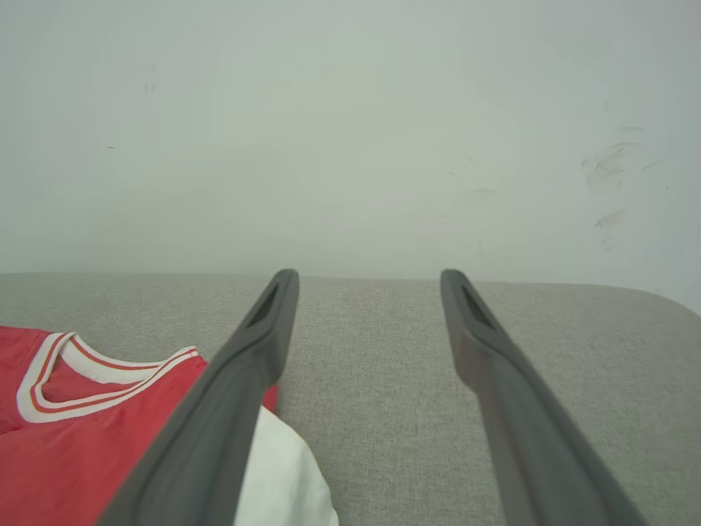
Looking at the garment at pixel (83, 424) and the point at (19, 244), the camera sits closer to the garment at pixel (83, 424).
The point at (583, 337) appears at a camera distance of 13.0 in.
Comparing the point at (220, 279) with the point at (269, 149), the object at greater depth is the point at (269, 149).
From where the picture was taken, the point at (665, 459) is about 8.5 in away.
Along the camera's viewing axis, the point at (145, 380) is 11.0 in out.
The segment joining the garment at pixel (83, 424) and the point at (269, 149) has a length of 18.7 in.
